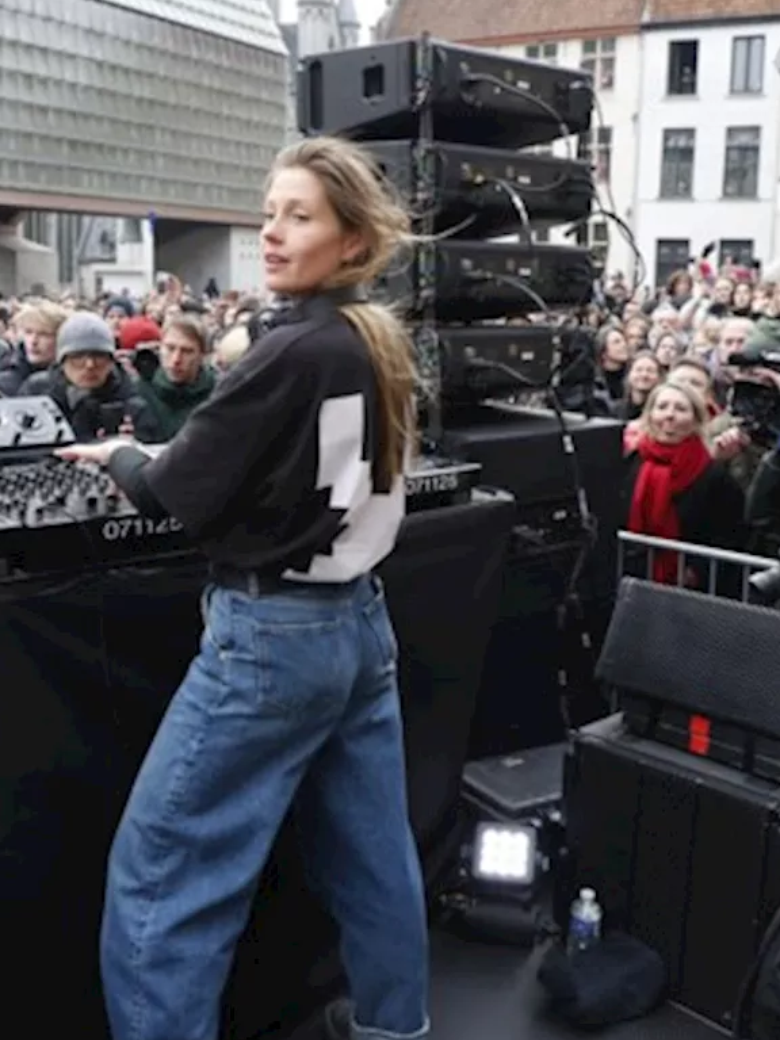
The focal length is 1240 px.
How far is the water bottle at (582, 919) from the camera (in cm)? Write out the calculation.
Opposite edges: (589, 887), (581, 950)
Physical span ≈ 15.7 cm
Apparent span = sqrt((589 - 581)^2 + (950 - 887)^2) = 64 px
Depth = focal length * physical span / apparent span = 1240 * 15.7 / 64 = 304.2 cm
